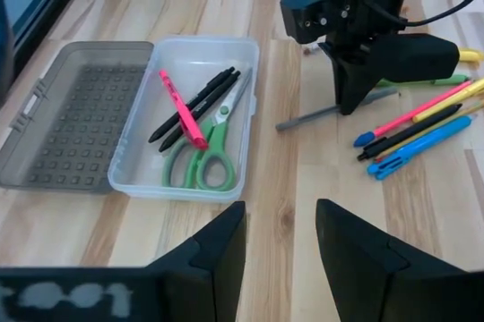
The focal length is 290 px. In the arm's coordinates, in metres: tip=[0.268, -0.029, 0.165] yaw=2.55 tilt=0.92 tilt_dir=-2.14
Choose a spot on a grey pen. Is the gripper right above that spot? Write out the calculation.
Grey pen: at (382, 93)
Where the gripper would land: (277, 291)
Error right in the picture ~ 0.137 m
Error up in the picture ~ 0.222 m
Picture right, in the arm's axes = (cos(yaw), sin(yaw)) = (cos(2.55), sin(2.55)) = (-0.830, 0.558)
Picture up, in the arm's axes = (-sin(yaw), cos(yaw)) = (-0.558, -0.830)
Move = error right * picture right + error up * picture up = 0.137 * (-0.830, 0.558) + 0.222 * (-0.558, -0.830) = (-0.238, -0.108) m
New position = tip + move = (0.268, -0.029) + (-0.238, -0.108) = (0.030, -0.137) m
Length of the move = sqrt((-0.238)**2 + (-0.108)**2) = 0.261 m
Lined up (within 0.02 m)? 0.261 >= 0.02, so no
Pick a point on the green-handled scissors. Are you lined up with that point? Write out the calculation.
Green-handled scissors: at (214, 124)
Where the gripper would land: (277, 291)
Error right in the picture ~ -0.066 m
Error up in the picture ~ 0.177 m
Picture right, in the arm's axes = (cos(yaw), sin(yaw)) = (cos(2.55), sin(2.55)) = (-0.830, 0.558)
Picture up, in the arm's axes = (-sin(yaw), cos(yaw)) = (-0.558, -0.830)
Move = error right * picture right + error up * picture up = -0.066 * (-0.830, 0.558) + 0.177 * (-0.558, -0.830) = (-0.044, -0.184) m
New position = tip + move = (0.268, -0.029) + (-0.044, -0.184) = (0.224, -0.213) m
Length of the move = sqrt((-0.044)**2 + (-0.184)**2) = 0.189 m
Lined up (within 0.02 m)? 0.189 >= 0.02, so no
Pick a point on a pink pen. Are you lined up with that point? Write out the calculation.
Pink pen: at (190, 128)
Where the gripper would land: (277, 291)
Error right in the picture ~ -0.089 m
Error up in the picture ~ 0.162 m
Picture right, in the arm's axes = (cos(yaw), sin(yaw)) = (cos(2.55), sin(2.55)) = (-0.830, 0.558)
Picture up, in the arm's axes = (-sin(yaw), cos(yaw)) = (-0.558, -0.830)
Move = error right * picture right + error up * picture up = -0.089 * (-0.830, 0.558) + 0.162 * (-0.558, -0.830) = (-0.017, -0.184) m
New position = tip + move = (0.268, -0.029) + (-0.017, -0.184) = (0.251, -0.213) m
Length of the move = sqrt((-0.017)**2 + (-0.184)**2) = 0.185 m
Lined up (within 0.02 m)? 0.185 >= 0.02, so no
